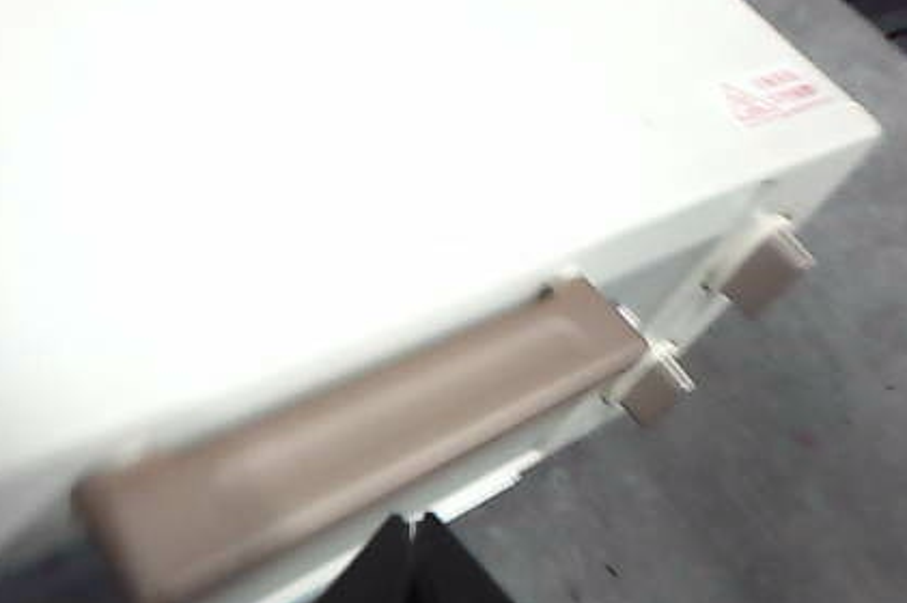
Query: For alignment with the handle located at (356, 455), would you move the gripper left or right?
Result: left
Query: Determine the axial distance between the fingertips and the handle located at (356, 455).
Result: 7 cm
